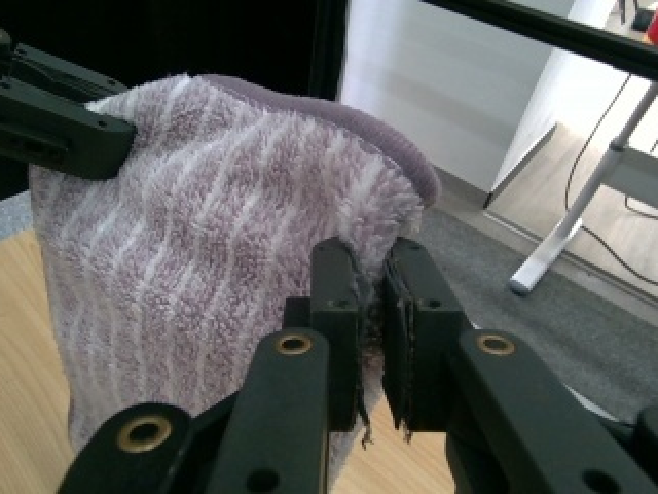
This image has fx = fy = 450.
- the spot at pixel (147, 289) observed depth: 5.4in
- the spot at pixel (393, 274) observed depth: 3.6in
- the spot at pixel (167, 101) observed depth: 5.9in
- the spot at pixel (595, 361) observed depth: 49.2in
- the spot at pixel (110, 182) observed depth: 6.2in
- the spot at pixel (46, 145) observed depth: 5.4in
